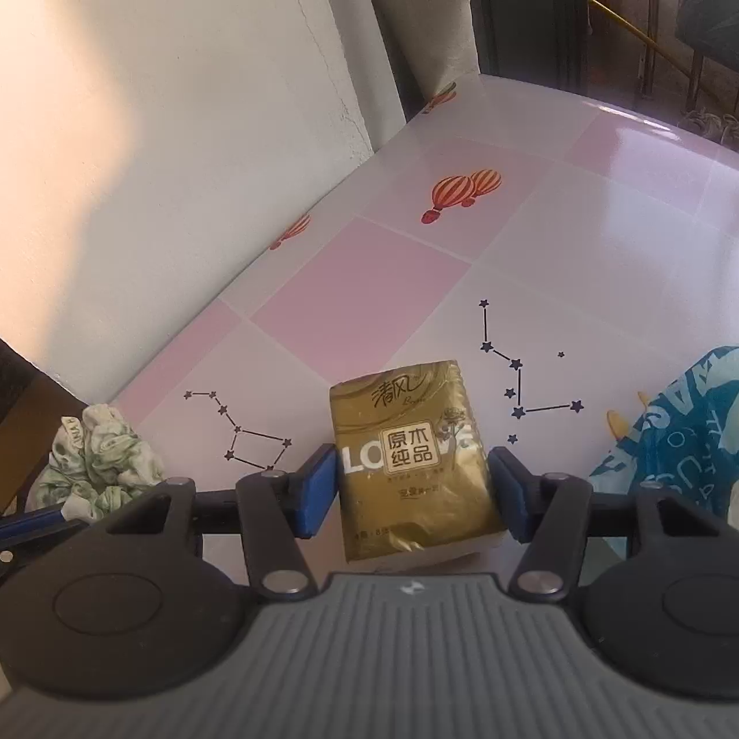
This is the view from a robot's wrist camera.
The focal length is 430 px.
**Question:** If a robot told to pick up whichever of the gold tissue pack or the scrunchie is on the left grabbed the wrong one, which did it grab?
**Answer:** the gold tissue pack

**Question:** If a depth map placed the scrunchie at the distance where the gold tissue pack really is, would the mapped distance for the scrunchie be too low or too high?
**Answer:** too low

**Question:** If the scrunchie were moved slightly rightward in the frame, would it get farther from the gold tissue pack in the image?
**Answer:** no

**Question:** Would the gold tissue pack need a longer hook than the scrunchie to pull it in to the camera?
**Answer:** no

